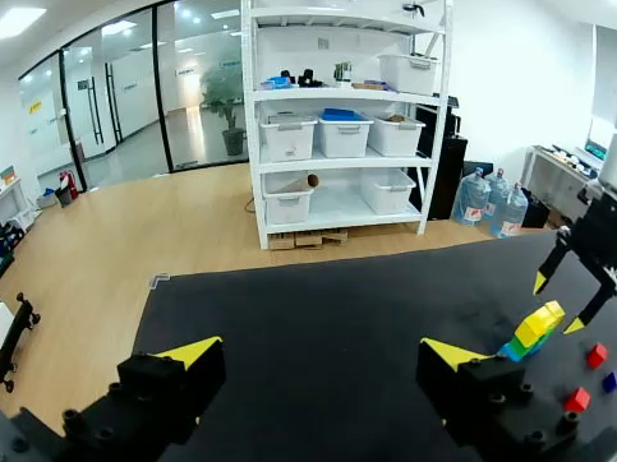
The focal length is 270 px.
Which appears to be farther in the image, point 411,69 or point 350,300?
point 411,69

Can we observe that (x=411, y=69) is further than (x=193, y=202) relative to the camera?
No

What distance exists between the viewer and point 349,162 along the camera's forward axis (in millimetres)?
1467

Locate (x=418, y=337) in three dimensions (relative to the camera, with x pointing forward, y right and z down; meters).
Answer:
(0.344, 0.159, 0.154)

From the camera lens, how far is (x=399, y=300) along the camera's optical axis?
0.407 meters

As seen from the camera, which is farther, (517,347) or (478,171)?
(478,171)

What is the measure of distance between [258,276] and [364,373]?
24.4cm

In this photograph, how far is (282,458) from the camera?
0.211m

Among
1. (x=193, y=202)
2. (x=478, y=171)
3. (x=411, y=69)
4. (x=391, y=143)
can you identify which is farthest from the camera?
(x=193, y=202)

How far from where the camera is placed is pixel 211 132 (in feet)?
9.262

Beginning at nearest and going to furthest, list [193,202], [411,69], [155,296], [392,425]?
[392,425] < [155,296] < [411,69] < [193,202]

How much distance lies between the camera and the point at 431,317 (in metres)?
0.374

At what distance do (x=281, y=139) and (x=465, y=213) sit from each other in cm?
152.4

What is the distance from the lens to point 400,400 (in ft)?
0.876

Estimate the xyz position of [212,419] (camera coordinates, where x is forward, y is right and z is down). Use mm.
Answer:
(246, -117, 221)

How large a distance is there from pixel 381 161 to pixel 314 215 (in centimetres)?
53.4

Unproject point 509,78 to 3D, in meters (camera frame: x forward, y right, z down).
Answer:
(1.584, 1.734, -1.386)

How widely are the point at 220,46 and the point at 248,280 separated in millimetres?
2855

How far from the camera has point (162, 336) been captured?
342 mm

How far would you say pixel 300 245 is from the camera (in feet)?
5.638

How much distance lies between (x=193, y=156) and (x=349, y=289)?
10.065 ft

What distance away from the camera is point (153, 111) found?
2618 mm

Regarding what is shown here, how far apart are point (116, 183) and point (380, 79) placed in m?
3.228
